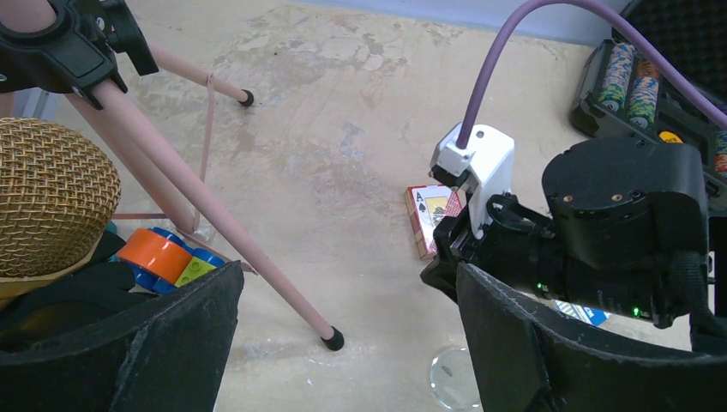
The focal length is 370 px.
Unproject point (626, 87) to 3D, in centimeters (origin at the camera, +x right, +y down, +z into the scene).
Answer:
(41.1, -19.4, 58.2)

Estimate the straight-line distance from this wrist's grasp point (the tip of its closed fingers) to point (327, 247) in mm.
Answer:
284

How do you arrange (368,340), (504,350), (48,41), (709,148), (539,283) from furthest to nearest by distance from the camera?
(709,148), (368,340), (539,283), (48,41), (504,350)

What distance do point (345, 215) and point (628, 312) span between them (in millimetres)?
302

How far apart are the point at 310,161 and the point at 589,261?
34.2 cm

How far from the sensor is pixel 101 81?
0.168 metres

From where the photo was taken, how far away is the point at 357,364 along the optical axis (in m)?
0.383

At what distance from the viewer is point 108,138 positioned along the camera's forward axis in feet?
0.755

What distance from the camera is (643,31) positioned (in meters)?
0.646

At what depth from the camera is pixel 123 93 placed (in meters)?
0.177

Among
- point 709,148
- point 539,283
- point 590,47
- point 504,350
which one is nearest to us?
point 504,350

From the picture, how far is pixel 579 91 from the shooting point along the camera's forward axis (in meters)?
0.618

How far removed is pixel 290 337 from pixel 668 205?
333 millimetres

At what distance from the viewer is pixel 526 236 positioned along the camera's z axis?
266 millimetres

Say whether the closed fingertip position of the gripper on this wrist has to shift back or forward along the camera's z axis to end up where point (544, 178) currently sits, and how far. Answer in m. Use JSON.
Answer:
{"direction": "forward", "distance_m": 0.054}

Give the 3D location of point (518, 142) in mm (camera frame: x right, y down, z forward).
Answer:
(231, -104, 570)

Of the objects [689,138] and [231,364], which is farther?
[689,138]

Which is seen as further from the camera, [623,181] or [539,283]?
[539,283]

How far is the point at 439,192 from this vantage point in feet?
1.541

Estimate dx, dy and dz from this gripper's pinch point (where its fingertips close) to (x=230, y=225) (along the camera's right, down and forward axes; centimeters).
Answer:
(-8.3, -1.4, 9.1)

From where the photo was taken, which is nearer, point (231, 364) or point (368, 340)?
point (231, 364)

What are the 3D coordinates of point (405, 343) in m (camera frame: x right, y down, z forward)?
(0.040, 0.147, 0.403)

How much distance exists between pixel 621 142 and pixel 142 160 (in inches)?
11.66

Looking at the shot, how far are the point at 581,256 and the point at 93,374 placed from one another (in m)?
0.225

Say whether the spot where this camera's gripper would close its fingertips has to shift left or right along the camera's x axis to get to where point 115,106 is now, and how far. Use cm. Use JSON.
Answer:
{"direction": "left", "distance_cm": 11.4}

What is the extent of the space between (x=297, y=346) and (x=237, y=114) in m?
0.297

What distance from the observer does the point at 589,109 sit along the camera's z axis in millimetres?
570
